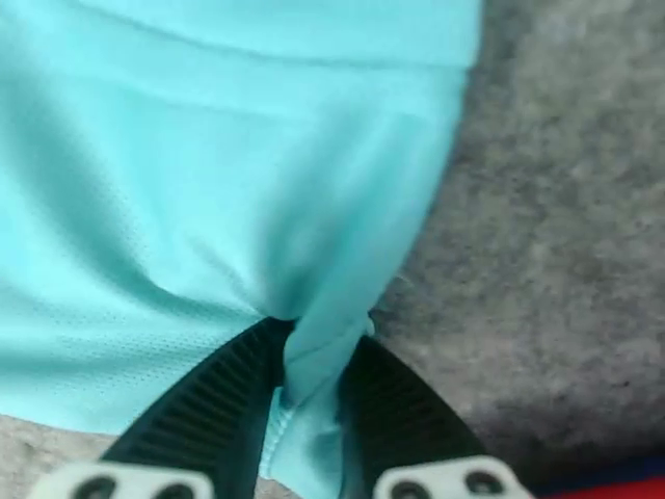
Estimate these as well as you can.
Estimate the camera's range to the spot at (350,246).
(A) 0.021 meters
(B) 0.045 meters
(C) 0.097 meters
C
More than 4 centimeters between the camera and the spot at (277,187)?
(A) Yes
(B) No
A
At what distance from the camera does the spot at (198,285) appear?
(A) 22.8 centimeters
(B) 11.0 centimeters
B
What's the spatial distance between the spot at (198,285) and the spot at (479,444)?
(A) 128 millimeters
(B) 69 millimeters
B
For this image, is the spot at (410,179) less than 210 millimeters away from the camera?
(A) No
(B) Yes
B
